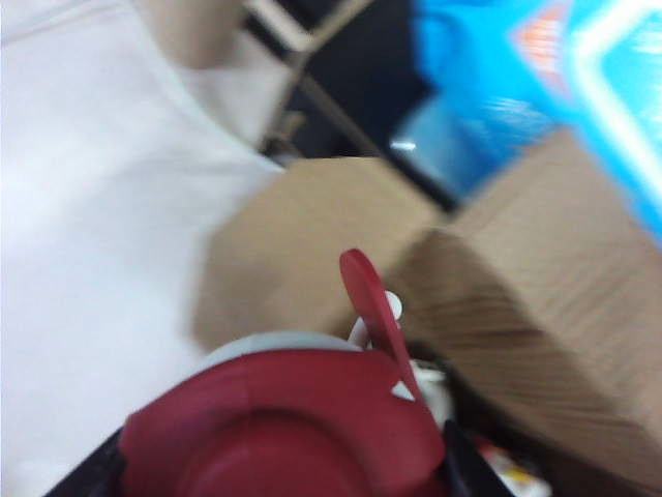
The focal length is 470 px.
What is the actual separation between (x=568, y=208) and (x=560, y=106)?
0.137 feet

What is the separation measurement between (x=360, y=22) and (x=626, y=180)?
0.444 ft

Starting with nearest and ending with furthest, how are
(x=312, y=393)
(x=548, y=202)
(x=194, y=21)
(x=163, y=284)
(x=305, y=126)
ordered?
1. (x=312, y=393)
2. (x=548, y=202)
3. (x=305, y=126)
4. (x=194, y=21)
5. (x=163, y=284)

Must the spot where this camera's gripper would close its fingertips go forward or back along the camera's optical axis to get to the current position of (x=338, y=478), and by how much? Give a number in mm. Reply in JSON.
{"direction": "back", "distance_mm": 21}

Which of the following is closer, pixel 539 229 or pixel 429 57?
pixel 539 229

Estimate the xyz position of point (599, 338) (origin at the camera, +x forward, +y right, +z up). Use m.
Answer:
(0.193, 0.107, -0.037)

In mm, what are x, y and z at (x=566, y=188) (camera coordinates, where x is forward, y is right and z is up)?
(182, 88, 22)

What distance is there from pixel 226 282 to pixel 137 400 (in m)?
0.143

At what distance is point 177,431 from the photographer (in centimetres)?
8.0

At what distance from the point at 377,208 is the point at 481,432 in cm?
18.6

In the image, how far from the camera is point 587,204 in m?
0.183

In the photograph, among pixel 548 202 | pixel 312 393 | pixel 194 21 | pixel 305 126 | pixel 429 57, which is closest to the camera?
pixel 312 393

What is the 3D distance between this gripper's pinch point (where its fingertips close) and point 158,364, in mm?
206

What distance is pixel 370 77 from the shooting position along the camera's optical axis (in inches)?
8.73

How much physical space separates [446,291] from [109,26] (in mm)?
266

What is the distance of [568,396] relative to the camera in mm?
217

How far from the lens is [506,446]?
0.931 ft

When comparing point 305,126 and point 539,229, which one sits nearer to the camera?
point 539,229

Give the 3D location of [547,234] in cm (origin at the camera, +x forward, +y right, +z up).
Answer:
(18.8, 8.4, 0.5)

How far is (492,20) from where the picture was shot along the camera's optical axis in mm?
187

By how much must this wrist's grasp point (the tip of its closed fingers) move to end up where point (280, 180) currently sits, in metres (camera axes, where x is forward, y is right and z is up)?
(0.089, -0.013, 0.063)

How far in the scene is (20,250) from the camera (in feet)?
0.861

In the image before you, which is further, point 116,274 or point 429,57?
point 116,274

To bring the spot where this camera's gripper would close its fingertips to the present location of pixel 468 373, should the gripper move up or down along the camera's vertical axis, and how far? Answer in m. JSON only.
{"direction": "down", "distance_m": 0.038}

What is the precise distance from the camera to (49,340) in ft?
0.851

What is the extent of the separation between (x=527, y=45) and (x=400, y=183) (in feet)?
0.244

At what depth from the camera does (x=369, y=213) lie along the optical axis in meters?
0.182
